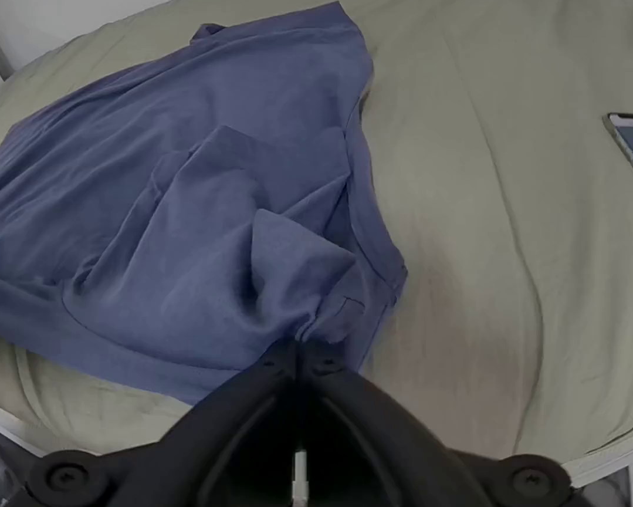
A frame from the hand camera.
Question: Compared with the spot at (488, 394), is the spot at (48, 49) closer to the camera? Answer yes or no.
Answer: no

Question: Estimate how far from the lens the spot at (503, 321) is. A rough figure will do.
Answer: 16 cm

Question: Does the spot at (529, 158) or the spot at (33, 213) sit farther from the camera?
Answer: the spot at (33, 213)

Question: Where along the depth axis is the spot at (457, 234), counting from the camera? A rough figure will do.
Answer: 19 cm

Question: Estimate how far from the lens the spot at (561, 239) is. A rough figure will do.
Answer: 17 cm

